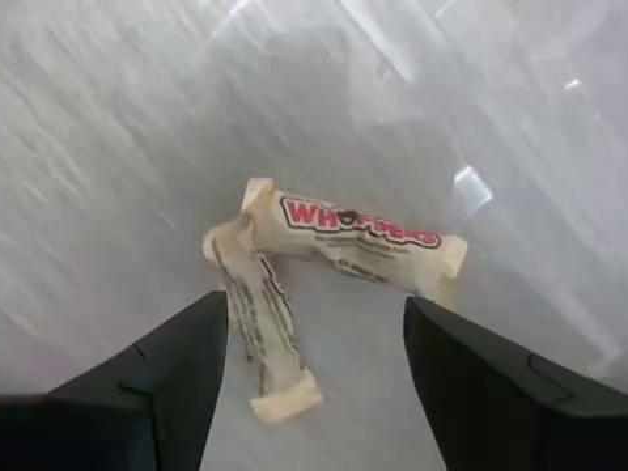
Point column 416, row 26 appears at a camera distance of 13cm.
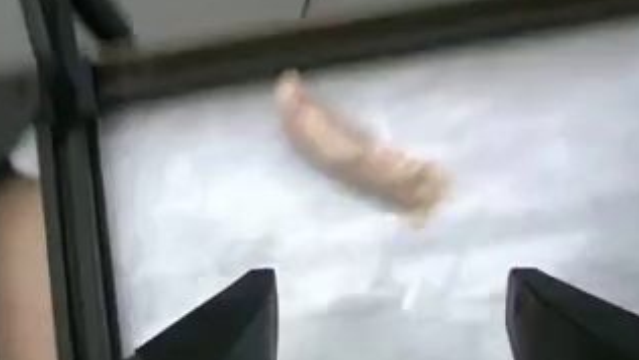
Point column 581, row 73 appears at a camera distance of 30cm.
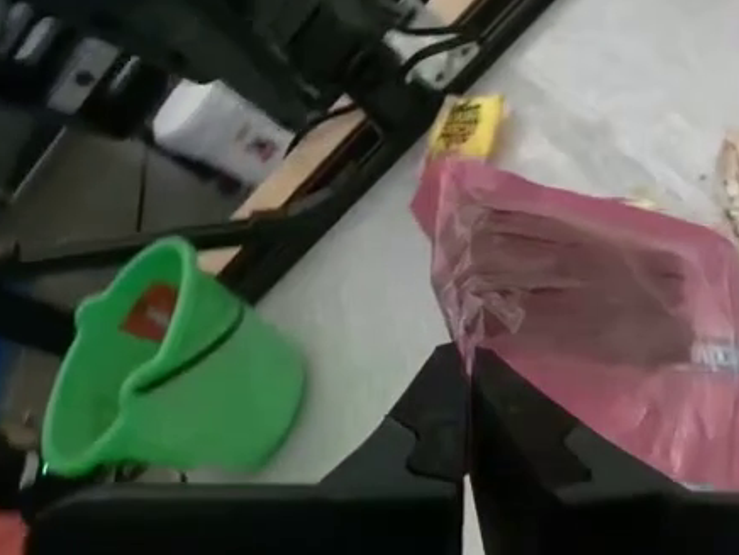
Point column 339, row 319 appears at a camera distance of 45cm.
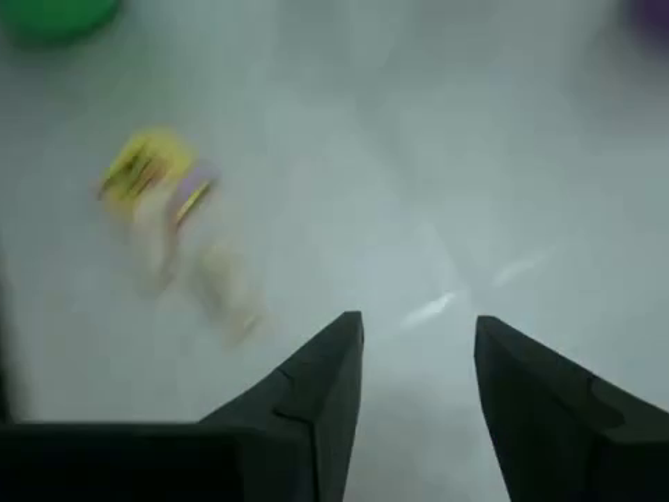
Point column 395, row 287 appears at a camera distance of 33cm.
